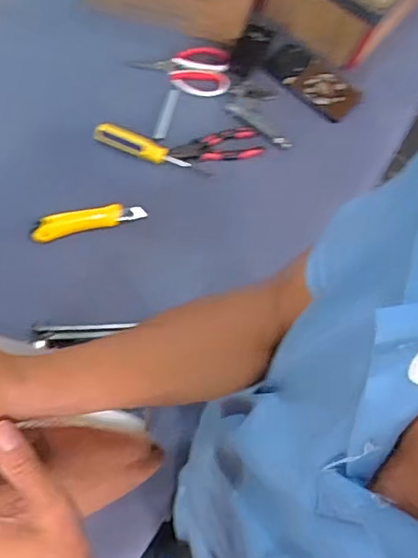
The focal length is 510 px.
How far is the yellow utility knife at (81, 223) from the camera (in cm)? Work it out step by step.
Edges: (29, 235), (144, 209)
Real size across the line of sight ≈ 17.6 cm
Size in pixels = √((144 - 29)² + (235 - 209)²) = 118 px
Distance = focal length · real size / size in pixels = 510 · 17.6 / 118 = 76.1 cm
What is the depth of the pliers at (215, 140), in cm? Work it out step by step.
Edges: (172, 157), (262, 146)
Real size across the line of sight ≈ 14.4 cm
Size in pixels = √((262 - 172)² + (157 - 146)²) = 91 px
Distance = focal length · real size / size in pixels = 510 · 14.4 / 91 = 80.7 cm
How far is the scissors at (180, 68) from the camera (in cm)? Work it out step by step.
Edges: (131, 64), (229, 59)
Real size across the line of sight ≈ 16.6 cm
Size in pixels = √((229 - 131)² + (64 - 59)²) = 98 px
Distance = focal length · real size / size in pixels = 510 · 16.6 / 98 = 86.4 cm
